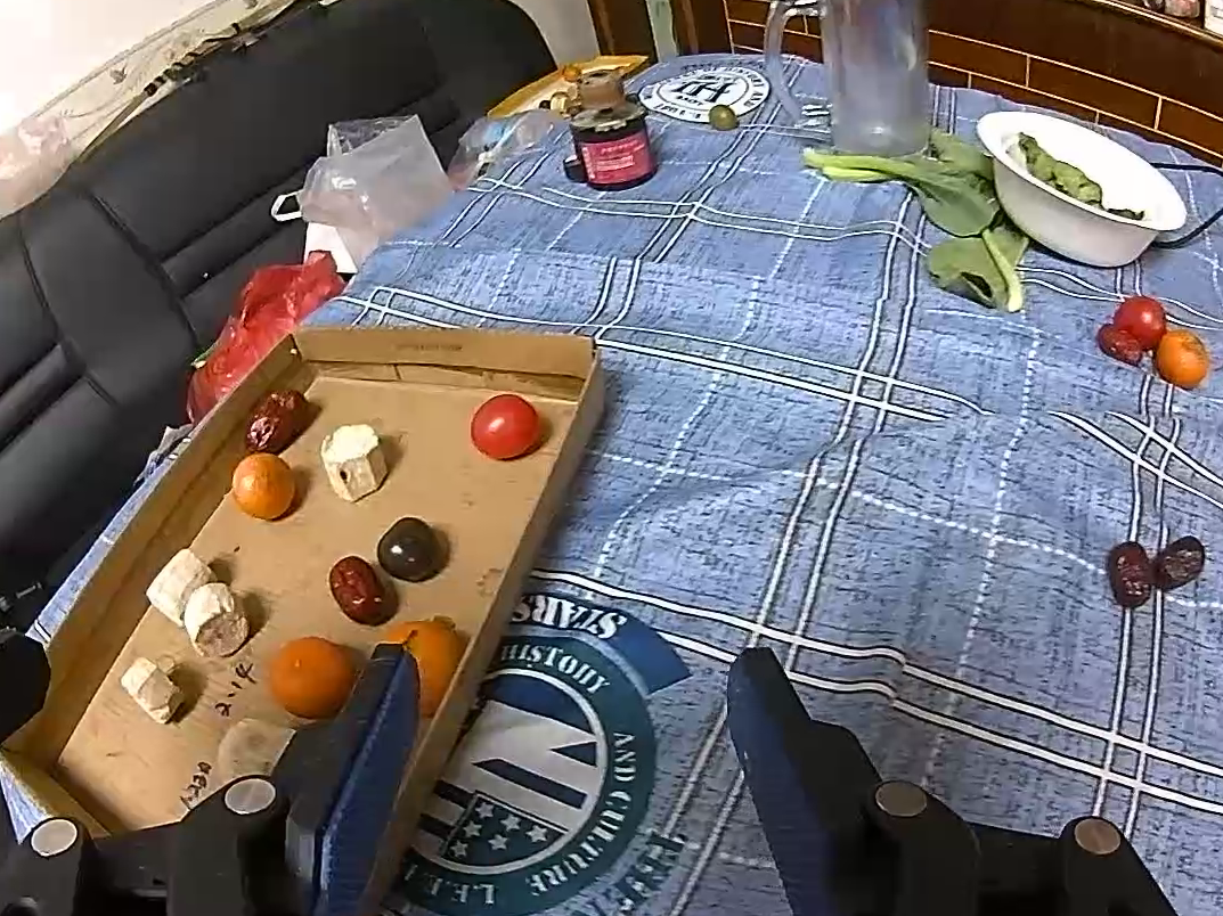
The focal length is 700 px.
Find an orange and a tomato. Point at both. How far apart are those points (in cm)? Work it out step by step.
Orange: at (310, 676), depth ≈ 24.7 cm
Tomato: at (507, 428), depth ≈ 31.8 cm
Gap in the image plane ≈ 12.1 cm
Depth gap = 31.8 - 24.7 = 7.1 cm
Straight-line distance = √(gap in the image plane² + depth gap²) = √(12.1² + 7.1²) = 14.0 cm
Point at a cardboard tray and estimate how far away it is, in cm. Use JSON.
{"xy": [96, 758], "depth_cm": 25.7}
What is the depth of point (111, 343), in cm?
92.2
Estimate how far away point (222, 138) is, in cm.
96.5
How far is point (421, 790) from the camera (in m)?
0.219
